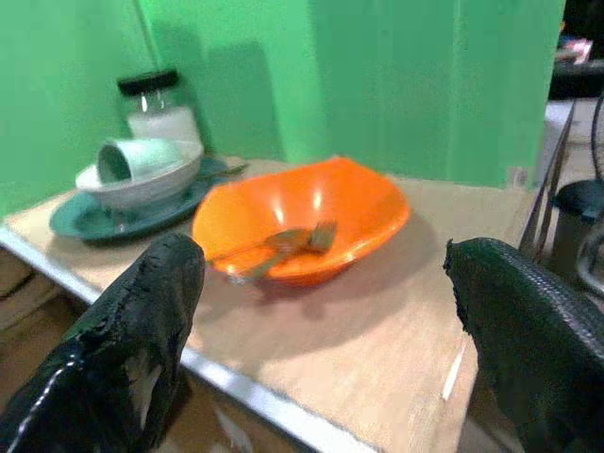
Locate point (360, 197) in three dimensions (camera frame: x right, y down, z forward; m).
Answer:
(0.055, -0.024, 0.360)

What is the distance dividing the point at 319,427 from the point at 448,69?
0.34 meters

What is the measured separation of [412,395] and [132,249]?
33.0cm

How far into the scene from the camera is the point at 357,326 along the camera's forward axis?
265 mm

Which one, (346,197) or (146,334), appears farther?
(346,197)

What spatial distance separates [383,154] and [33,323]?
638 mm

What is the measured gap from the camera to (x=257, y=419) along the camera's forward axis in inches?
8.87

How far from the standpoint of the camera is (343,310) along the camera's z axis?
0.28m

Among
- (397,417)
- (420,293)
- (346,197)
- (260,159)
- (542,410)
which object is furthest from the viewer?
(260,159)

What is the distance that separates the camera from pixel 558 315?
0.06 m

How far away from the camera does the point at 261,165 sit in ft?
1.91

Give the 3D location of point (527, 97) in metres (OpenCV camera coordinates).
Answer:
(0.205, -0.115, 0.345)

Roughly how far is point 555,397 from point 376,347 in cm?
19.0

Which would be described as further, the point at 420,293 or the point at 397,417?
the point at 420,293

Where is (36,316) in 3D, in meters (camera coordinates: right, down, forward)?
(-0.453, 0.158, 0.650)

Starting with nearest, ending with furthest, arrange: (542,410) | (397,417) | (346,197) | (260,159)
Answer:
(542,410) → (397,417) → (346,197) → (260,159)

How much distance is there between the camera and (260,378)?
9.47 inches

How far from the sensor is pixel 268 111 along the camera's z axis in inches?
21.60

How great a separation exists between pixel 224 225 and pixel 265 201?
0.05 m

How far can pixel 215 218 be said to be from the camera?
1.165 feet

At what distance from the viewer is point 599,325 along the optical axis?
0.06 metres

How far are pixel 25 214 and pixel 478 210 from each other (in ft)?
2.04

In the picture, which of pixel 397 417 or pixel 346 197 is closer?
pixel 397 417
